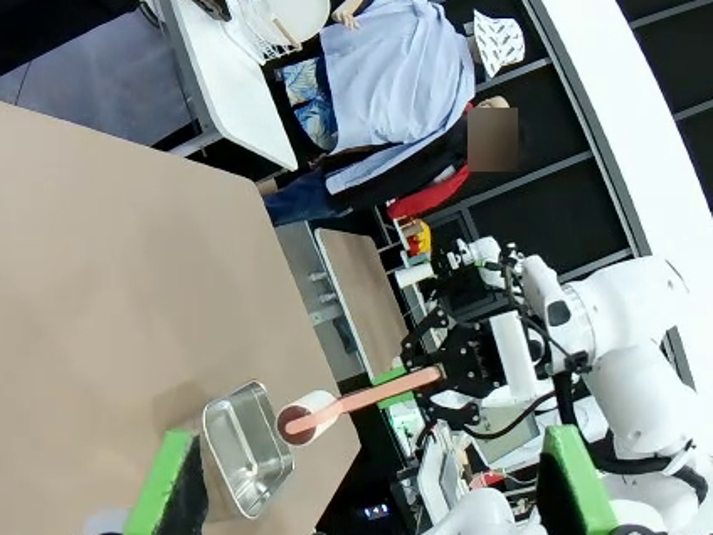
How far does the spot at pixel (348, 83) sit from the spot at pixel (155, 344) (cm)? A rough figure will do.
My estimate is 146 cm.
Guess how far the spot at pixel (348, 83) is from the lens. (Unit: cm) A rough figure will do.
192 cm or so.
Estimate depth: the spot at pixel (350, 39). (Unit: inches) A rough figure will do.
The camera is 75 in from the spot at pixel (350, 39).
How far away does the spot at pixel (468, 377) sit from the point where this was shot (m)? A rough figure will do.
It's 0.60 m away.
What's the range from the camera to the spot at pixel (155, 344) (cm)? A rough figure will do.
Its depth is about 64 cm.
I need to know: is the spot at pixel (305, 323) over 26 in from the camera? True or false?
True.
